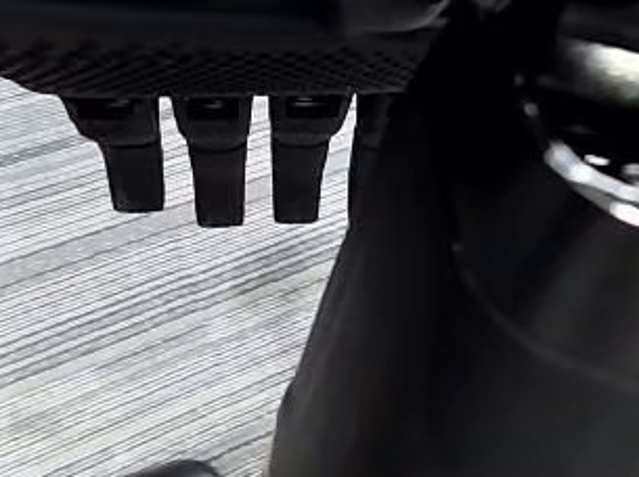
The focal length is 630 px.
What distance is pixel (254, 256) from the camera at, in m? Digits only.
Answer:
0.624
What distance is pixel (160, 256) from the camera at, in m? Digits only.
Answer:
0.600
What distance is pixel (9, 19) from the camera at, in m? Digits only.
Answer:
0.059
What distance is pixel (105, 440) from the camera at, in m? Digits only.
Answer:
0.580
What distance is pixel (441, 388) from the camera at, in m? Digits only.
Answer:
0.064
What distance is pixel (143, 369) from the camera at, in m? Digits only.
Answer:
0.591
